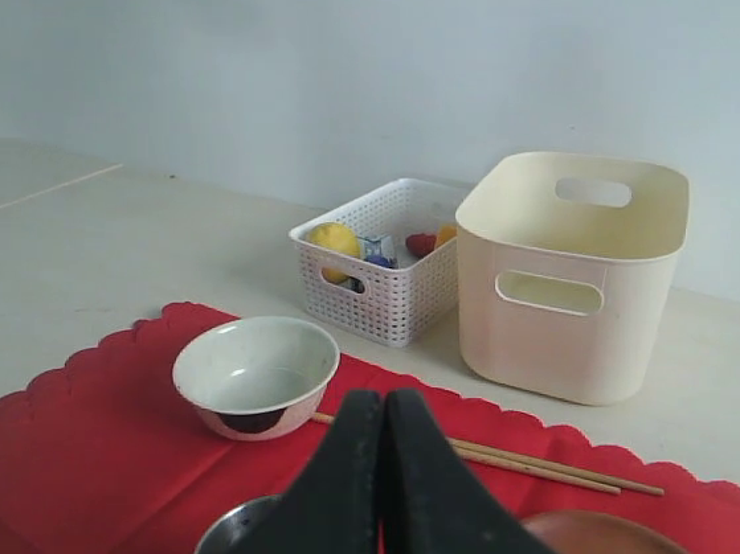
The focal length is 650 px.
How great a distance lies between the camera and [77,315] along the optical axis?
0.702 meters

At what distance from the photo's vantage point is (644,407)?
0.542 m

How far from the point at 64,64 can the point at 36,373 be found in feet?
2.320

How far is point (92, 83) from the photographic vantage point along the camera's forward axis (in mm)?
1094

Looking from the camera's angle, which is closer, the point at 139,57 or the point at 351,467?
the point at 351,467

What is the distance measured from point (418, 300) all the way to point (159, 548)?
0.991 feet

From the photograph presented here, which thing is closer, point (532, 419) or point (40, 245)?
point (532, 419)

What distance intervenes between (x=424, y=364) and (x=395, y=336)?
4.0 centimetres

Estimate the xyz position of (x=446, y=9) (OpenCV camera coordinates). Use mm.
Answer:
(85, -296, 716)

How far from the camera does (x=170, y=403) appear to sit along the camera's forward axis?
0.549 metres

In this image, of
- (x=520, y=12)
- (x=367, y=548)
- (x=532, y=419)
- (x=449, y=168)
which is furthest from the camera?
(x=449, y=168)

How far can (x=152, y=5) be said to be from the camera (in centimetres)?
94.6

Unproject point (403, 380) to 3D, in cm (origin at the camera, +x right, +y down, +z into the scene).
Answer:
(2.9, 9.0, 57.3)

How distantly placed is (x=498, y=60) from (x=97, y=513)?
575 mm

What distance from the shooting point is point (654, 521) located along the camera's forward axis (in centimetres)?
43.3

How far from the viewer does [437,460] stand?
91 mm

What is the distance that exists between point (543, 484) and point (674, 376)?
193 millimetres

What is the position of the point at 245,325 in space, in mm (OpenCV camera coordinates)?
(-107, 42, 563)

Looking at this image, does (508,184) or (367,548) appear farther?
(508,184)

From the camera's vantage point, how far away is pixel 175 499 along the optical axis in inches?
18.05

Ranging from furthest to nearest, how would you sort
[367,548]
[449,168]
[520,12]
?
1. [449,168]
2. [520,12]
3. [367,548]

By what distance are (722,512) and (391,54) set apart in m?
0.580

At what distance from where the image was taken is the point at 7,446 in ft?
1.679
